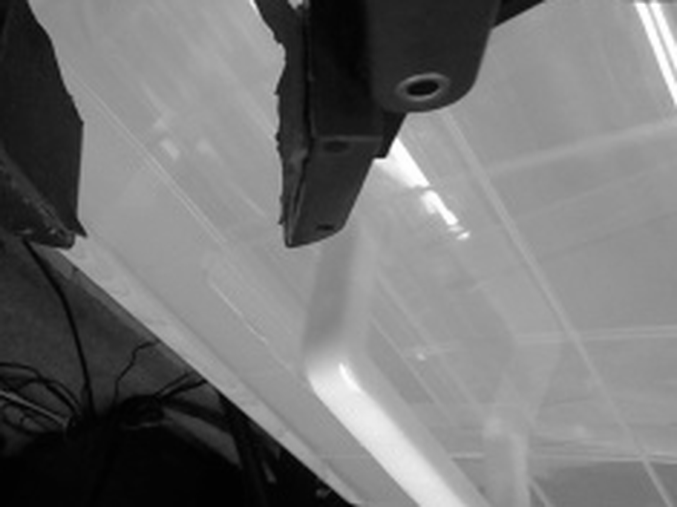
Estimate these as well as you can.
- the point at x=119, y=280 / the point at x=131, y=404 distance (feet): 4.3
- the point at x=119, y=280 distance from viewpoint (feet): 1.6
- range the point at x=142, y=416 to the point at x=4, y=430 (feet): 2.0
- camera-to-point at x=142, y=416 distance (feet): 5.4
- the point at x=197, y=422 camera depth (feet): 5.7
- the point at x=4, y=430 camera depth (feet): 6.1
